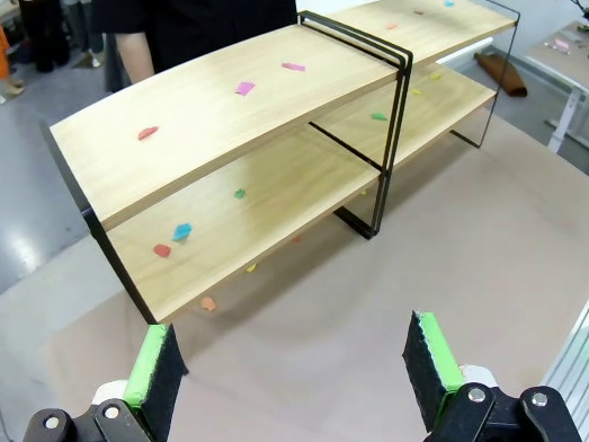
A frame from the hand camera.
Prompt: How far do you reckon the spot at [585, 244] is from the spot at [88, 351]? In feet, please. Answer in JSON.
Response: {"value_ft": 3.2}

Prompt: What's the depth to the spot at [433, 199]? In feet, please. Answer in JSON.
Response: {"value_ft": 2.6}

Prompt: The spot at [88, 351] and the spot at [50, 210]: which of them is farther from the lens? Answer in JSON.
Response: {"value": "spot at [50, 210]"}

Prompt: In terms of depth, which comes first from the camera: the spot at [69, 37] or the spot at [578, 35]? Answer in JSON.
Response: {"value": "spot at [578, 35]"}

